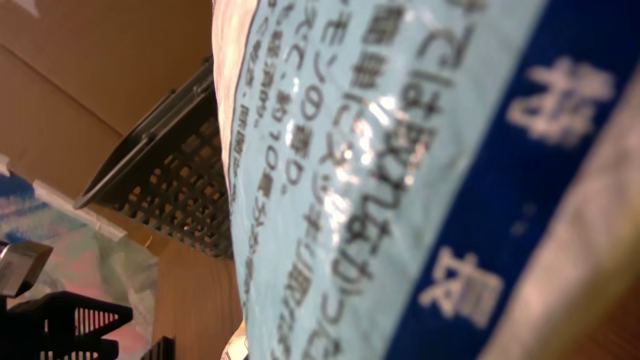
Query: Along the viewing direction, how far away is pixel (x=200, y=95), in m? Digits only.
Result: 0.423
Query: Say how far pixel (x=40, y=52) is from pixel (x=123, y=292). (Unit: m) Digits only.
Result: 0.623
Query: Compute the norm of the vector from pixel (x=44, y=214) to pixel (x=161, y=64). (Unit: m) Digits only.
Result: 0.460
